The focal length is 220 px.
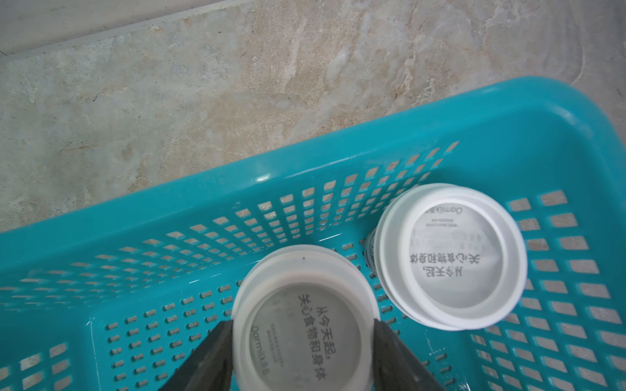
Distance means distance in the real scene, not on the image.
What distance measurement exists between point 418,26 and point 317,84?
0.357ft

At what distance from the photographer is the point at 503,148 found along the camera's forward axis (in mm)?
106

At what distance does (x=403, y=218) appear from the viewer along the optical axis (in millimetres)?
107

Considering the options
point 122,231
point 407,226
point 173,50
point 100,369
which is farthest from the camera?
point 173,50

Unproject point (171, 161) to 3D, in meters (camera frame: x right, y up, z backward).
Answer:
(-0.114, 0.033, -0.188)

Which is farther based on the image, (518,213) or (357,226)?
(357,226)

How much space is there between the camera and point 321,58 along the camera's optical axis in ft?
0.659

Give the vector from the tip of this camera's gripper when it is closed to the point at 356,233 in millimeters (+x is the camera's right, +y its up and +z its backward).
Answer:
(42, 27, -83)

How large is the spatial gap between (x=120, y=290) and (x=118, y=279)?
2.9 centimetres

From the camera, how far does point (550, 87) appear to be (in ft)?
0.296

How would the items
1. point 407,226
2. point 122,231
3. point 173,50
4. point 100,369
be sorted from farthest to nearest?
point 173,50 > point 100,369 > point 407,226 > point 122,231

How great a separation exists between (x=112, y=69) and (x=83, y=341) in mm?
214

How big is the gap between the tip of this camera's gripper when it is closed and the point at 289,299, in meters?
0.020

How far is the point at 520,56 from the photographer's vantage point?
0.661 feet

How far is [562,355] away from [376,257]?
4.50 inches

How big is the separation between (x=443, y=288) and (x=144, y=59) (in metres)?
0.285

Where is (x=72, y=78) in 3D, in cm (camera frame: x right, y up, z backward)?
(-20.9, 10.7, -19.8)

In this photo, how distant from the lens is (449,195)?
10.8 cm

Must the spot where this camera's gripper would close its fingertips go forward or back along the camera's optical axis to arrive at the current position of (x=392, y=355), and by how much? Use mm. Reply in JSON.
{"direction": "back", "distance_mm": 24}

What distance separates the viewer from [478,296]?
0.107m

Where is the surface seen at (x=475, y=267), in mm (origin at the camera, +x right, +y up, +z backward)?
(84, -30, -108)

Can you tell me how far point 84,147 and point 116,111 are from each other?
0.039m

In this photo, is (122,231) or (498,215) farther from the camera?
(498,215)

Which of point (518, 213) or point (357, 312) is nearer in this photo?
point (357, 312)

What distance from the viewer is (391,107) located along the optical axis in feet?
0.632

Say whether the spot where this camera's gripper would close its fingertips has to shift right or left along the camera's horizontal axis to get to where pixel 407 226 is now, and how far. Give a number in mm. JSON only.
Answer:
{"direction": "right", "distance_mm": 49}

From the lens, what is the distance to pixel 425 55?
0.656 ft
